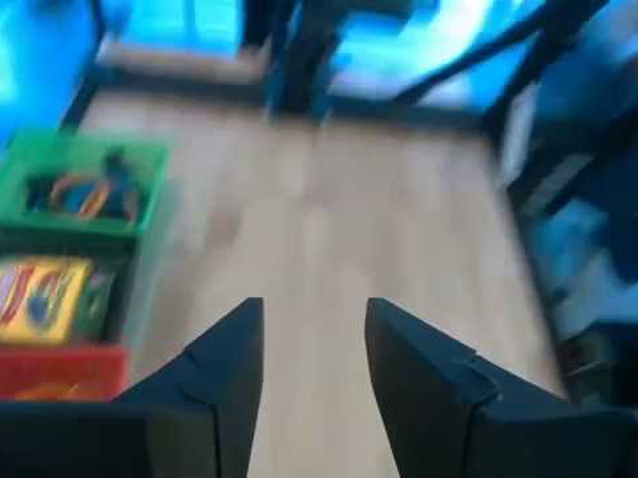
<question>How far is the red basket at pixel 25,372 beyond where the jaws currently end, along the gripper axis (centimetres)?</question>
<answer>17.4 centimetres</answer>
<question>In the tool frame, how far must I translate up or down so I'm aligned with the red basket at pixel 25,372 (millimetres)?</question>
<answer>Down 147 millimetres</answer>
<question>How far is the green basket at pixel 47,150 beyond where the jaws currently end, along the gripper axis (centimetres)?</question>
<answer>33.5 centimetres</answer>
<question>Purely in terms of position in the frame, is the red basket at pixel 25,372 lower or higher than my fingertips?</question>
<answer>Lower</answer>
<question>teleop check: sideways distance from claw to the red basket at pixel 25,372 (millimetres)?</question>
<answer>Left 199 millimetres</answer>
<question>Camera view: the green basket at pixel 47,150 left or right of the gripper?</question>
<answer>Left</answer>
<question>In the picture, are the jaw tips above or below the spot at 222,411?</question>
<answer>Above</answer>
